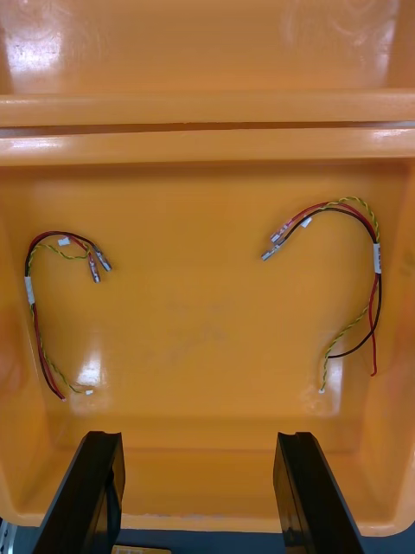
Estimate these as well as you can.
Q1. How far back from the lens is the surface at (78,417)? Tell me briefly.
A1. 32.5 centimeters from the camera.

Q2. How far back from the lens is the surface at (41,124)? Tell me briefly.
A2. 17.7 centimeters from the camera.

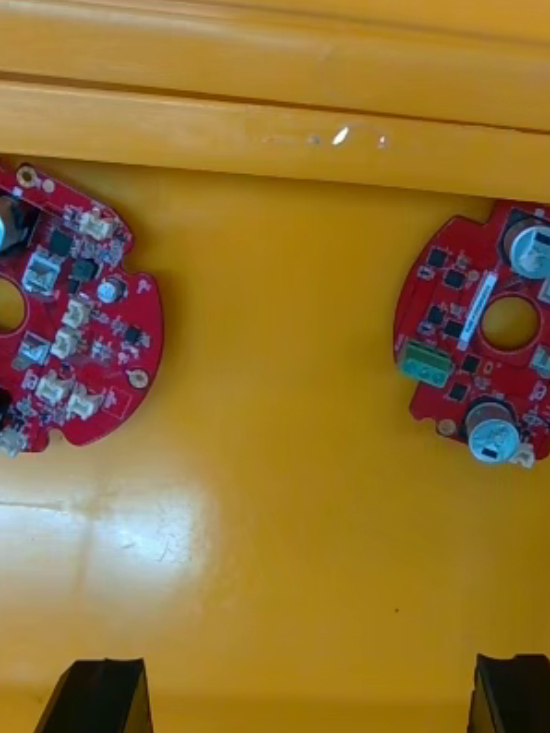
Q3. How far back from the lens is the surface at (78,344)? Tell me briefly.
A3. 23.0 centimeters from the camera.

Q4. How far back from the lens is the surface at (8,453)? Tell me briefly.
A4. 24.2 centimeters from the camera.

